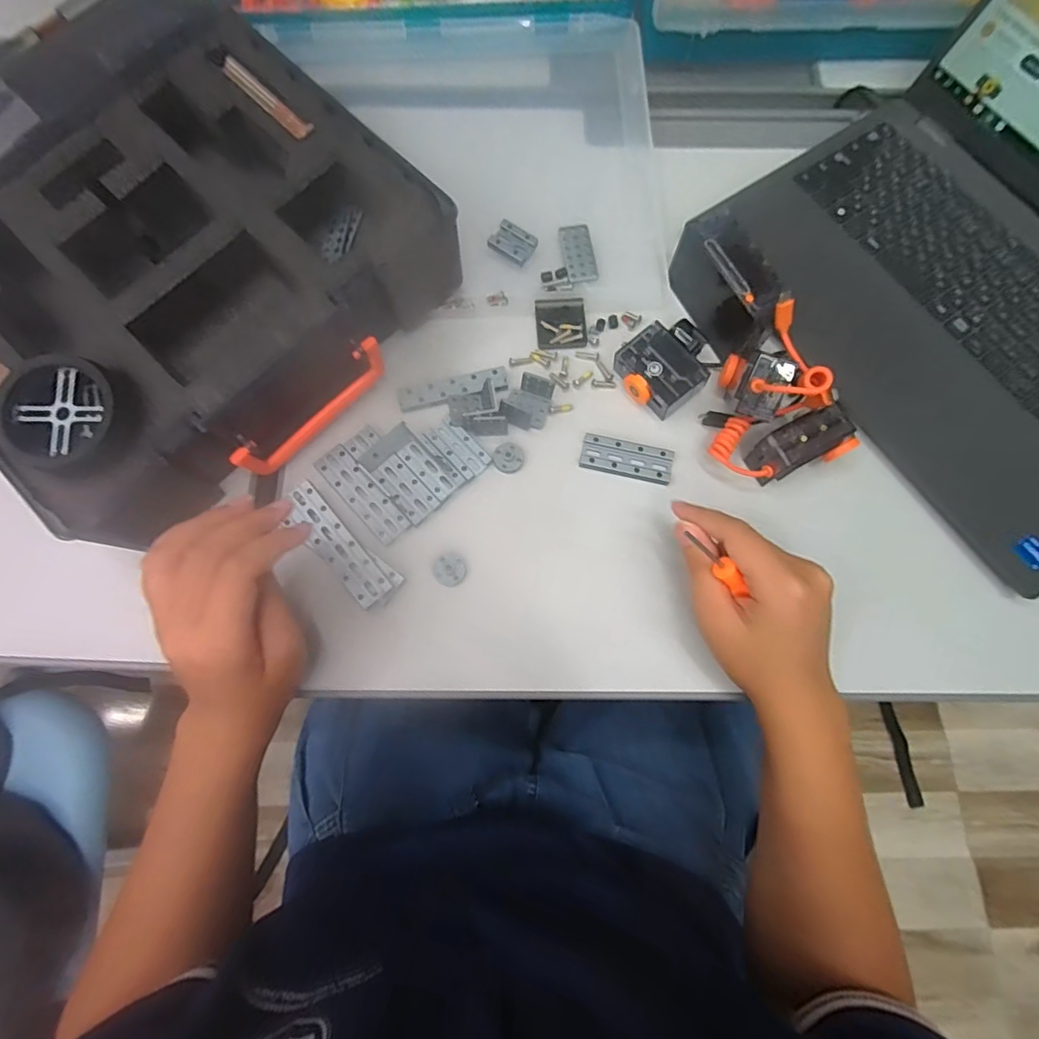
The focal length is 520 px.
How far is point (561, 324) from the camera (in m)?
0.394
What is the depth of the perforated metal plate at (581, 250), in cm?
40.9
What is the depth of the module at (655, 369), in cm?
37.4
